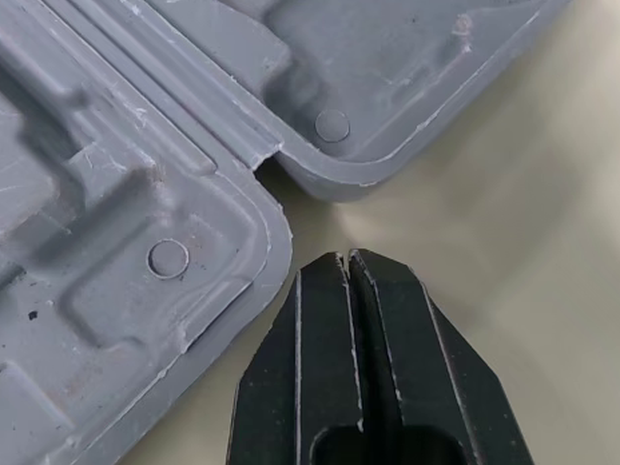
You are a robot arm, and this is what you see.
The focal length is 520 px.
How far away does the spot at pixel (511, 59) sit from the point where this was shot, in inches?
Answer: 4.5 in
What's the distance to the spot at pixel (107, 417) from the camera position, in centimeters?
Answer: 8.8 cm
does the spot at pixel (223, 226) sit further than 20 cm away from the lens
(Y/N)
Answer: N
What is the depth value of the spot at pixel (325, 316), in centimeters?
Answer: 7.2 cm
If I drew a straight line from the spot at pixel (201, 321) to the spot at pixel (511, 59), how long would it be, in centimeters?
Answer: 8.5 cm
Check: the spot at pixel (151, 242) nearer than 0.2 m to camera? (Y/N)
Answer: Y
